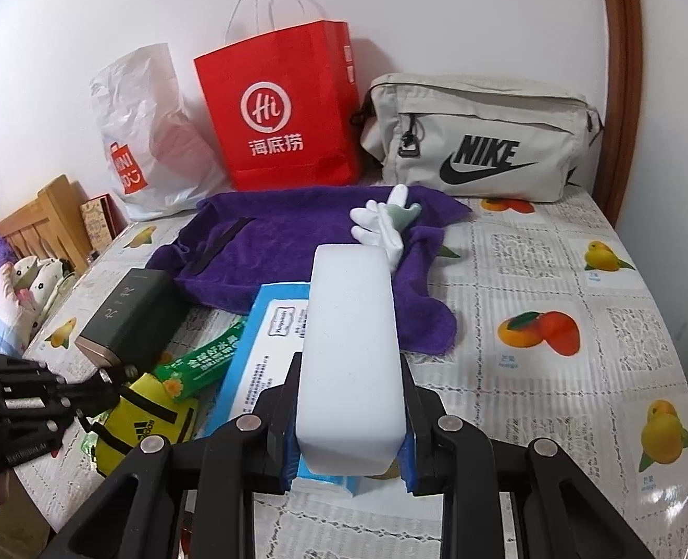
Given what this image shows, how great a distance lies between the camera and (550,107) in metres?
0.341

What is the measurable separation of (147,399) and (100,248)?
901 millimetres

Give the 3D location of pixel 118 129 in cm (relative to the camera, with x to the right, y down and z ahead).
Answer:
(-39.0, -25.7, 40.8)

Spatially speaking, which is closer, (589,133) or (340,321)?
(340,321)

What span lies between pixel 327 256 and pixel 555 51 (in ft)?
1.931

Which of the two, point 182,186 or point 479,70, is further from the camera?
point 182,186

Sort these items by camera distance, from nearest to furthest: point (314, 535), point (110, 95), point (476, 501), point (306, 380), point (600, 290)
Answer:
point (476, 501)
point (306, 380)
point (314, 535)
point (600, 290)
point (110, 95)

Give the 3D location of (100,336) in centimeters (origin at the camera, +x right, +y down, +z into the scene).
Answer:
(-24.3, 5.6, 24.9)

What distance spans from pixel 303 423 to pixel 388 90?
44.9 cm

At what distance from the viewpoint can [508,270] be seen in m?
0.321

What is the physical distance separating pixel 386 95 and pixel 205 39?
39.9 cm

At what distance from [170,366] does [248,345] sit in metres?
0.102

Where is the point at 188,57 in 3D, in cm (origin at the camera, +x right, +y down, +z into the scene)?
(-32.3, -45.6, 48.7)

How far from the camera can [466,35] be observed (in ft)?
1.286

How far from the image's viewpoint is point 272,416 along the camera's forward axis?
7.9cm

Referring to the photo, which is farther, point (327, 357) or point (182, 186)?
point (182, 186)

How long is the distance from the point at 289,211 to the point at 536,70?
49.6 cm

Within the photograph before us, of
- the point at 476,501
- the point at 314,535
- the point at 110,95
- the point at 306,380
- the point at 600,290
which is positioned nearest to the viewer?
the point at 476,501

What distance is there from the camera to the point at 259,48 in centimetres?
36.9

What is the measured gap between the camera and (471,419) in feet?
0.695

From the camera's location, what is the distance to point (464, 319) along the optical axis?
0.284 meters

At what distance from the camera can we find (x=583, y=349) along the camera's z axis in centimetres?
22.8

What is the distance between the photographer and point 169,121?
444 mm
